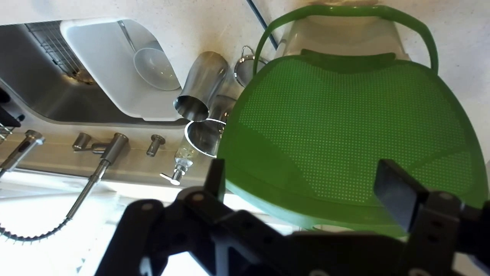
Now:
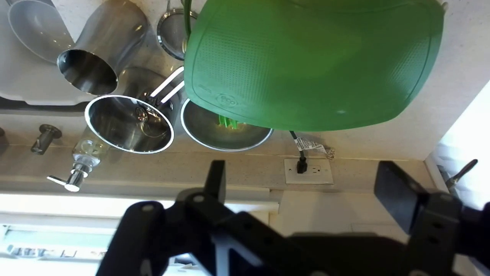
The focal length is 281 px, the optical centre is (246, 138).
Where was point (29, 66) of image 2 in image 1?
[144, 92]
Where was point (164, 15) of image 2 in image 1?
[240, 61]
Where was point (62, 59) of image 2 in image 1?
[176, 100]
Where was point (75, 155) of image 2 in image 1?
[176, 159]
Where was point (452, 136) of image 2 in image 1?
out of view
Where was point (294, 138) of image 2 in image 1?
hidden
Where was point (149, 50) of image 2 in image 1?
[228, 83]
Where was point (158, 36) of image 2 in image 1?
[235, 73]
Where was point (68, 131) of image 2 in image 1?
[169, 139]
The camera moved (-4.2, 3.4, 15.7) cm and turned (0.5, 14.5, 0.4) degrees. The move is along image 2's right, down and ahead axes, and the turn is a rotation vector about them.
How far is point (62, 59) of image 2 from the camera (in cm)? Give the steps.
In image 1: (176, 100)
Lens distortion: small
With the camera's turn undone = (176, 100) rotated by (-0.5, -14.5, -0.4) degrees = (93, 99)
Parallax in y = 99 - 59 = 40 px
Pixels from centre = 99 - 138 = -39 px
Depth = (focal length * move down - pixels from centre * move ahead) / parallax = (281 * 3.4 - (-39) * 15.7) / 40 = (955.4 - (-612.3)) / 40 = 1567.7 / 40 = 39.2 cm
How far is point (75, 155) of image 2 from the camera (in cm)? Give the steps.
In image 1: (176, 159)
Lens distortion: small
With the camera's turn undone = (176, 159) rotated by (-0.5, -14.5, -0.4) degrees = (94, 165)
Parallax in x = 94 - 75 = 19 px
Pixels from centre = 94 - 246 = -152 px
Depth = (focal length * move right - pixels from centre * move ahead) / parallax = (281 * (-4.2) - (-152) * 15.7) / 19 = (-1180.2 - (-2386.4)) / 19 = 1206.2 / 19 = 63.5 cm
